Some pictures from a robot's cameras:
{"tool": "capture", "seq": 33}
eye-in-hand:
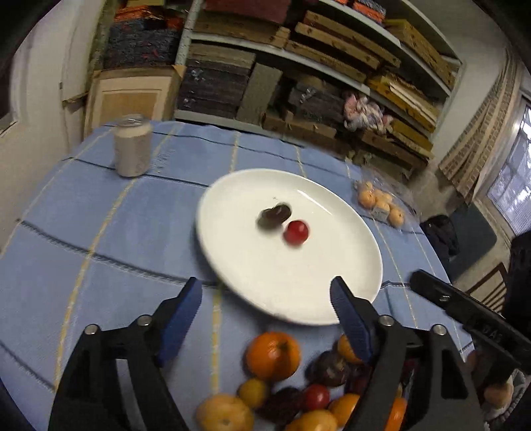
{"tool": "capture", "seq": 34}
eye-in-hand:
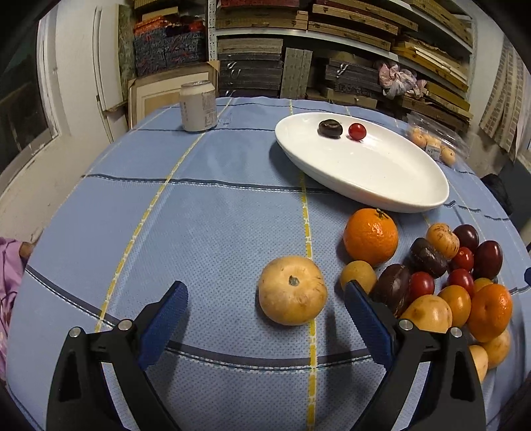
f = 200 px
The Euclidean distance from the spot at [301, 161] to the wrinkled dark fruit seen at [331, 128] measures sixteen centimetres.
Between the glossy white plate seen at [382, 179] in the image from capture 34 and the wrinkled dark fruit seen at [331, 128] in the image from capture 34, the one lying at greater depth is the wrinkled dark fruit.
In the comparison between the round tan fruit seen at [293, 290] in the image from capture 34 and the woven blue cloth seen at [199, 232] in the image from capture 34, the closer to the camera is the round tan fruit.
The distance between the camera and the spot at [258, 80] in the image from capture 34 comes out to one hundred four centimetres.
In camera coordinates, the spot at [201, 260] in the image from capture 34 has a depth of fifteen centimetres.
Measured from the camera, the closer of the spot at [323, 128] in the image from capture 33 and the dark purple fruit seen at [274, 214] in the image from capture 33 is the dark purple fruit seen at [274, 214] in the image from capture 33.
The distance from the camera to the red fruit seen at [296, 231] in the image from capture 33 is twenty-six centimetres.
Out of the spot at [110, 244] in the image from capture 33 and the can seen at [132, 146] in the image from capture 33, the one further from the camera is the can seen at [132, 146] in the image from capture 33.
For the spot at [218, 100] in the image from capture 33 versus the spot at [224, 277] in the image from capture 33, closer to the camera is the spot at [224, 277] in the image from capture 33.
